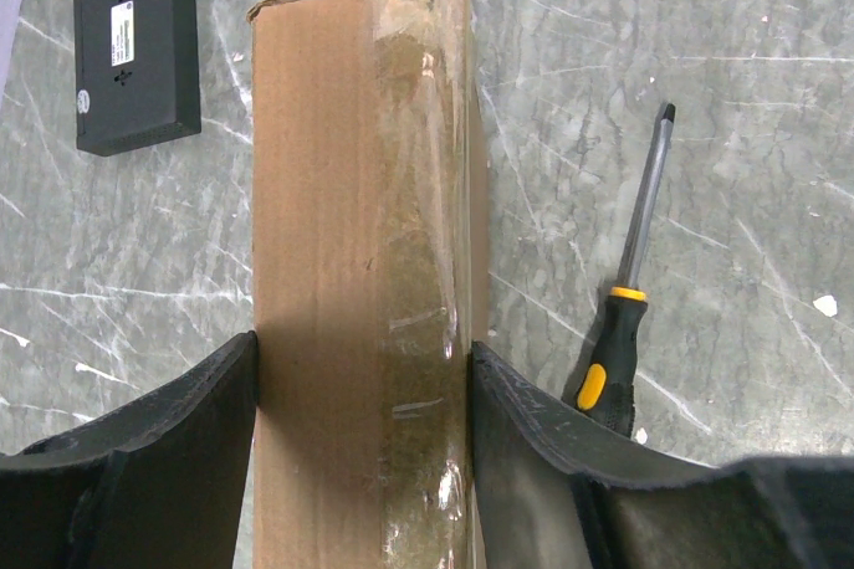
A list sorted from nearest to farthest from the camera puts the white label seen at [124, 9] before the yellow-and-black screwdriver seen at [608, 388]. Is that order wrong or correct?
wrong

To make the yellow-and-black screwdriver seen at [608, 388] as far from the camera as the white label seen at [124, 9], which way would the yellow-and-black screwdriver seen at [608, 388] need to move, toward the camera or away from the camera?
away from the camera

If the photo were cut along a vertical line running between the yellow-and-black screwdriver seen at [608, 388] and the white label seen at [124, 9], which piece would hold the yellow-and-black screwdriver seen at [608, 388], the left or right one?
right

If the items were numbered upward starting from the bottom of the picture, which of the white label seen at [124, 9] or the yellow-and-black screwdriver seen at [608, 388] gets the smaller number?
the yellow-and-black screwdriver

If the gripper were lined up over the yellow-and-black screwdriver seen at [608, 388] but meant to reach the white label seen at [124, 9], which way should it shift in the image, right or left?
left

